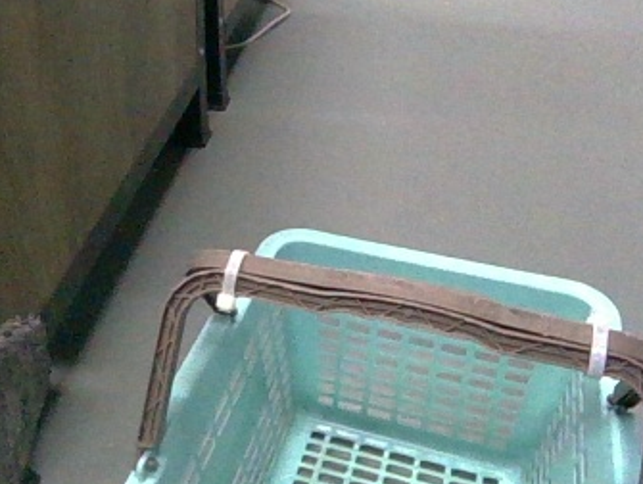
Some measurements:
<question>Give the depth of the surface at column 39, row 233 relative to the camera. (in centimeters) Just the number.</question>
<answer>61.3</answer>
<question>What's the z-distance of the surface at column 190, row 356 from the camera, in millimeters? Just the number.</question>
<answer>457</answer>
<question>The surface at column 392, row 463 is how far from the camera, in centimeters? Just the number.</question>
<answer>68.1</answer>
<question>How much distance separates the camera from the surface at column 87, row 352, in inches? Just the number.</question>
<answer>30.6</answer>
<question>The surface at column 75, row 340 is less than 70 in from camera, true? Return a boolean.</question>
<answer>true</answer>
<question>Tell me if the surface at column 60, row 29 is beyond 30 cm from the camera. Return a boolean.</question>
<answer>true</answer>
